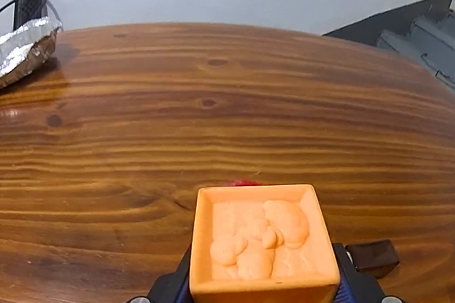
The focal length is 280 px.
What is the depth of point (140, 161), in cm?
21.6
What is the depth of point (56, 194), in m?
0.176
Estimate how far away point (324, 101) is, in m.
0.334
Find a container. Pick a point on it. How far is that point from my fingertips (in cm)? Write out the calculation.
Where the fingertips would meet: pixel (265, 250), depth ≈ 13.1 cm
Container: pixel (265, 276), depth ≈ 9.5 cm
Forward = object depth − fingertip depth = 9.5 − 13.1 = -3.6 cm
Right of the fingertips ≈ 0.0 cm
Down from the fingertips ≈ 0.0 cm
Total distance = √(forward² + right² + down²) = √((-3.6)² + 0.0² + 0.0²) = 3.6 cm
